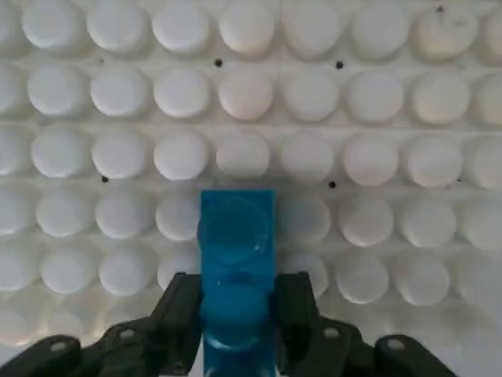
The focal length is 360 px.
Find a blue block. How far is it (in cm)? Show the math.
Pixel: (236, 238)
Opposite edges: (201, 291), (272, 291)
Apparent size = 272 - 201 = 71 px
Real size: about 2.6 cm
Depth = focal length * real size / apparent size = 360 * 2.6 / 71 = 13.2 cm
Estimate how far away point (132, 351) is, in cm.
9.3
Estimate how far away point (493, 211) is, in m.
0.18
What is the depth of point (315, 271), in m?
0.19
